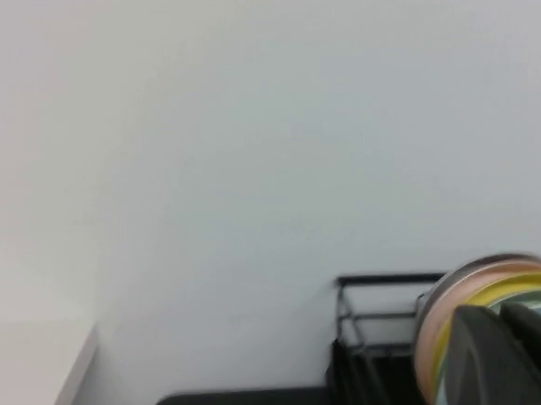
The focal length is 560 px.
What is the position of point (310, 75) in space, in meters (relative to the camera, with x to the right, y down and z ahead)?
(0.046, -0.148, 0.652)

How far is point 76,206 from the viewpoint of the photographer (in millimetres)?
692

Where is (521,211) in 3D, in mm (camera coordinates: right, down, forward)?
(317, 12, 714)

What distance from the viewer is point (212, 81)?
64.9 cm

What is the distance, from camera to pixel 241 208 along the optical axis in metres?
0.705

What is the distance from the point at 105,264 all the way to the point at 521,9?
580 mm

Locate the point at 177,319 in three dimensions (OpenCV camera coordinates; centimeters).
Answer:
(-12.4, 15.6, 75.0)

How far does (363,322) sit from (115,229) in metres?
0.353

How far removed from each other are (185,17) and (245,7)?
0.221 feet

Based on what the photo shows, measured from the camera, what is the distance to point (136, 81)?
2.118 feet

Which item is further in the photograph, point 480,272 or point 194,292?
point 194,292

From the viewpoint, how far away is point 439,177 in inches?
27.49

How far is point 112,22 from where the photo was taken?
2.038 feet

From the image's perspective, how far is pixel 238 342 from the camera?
30.06 inches

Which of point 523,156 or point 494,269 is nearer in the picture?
point 494,269

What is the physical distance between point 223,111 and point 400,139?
8.54 inches

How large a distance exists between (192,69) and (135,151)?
0.396 feet

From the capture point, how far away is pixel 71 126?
2.164ft

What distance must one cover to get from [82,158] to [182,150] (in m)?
0.119

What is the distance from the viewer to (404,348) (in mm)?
788
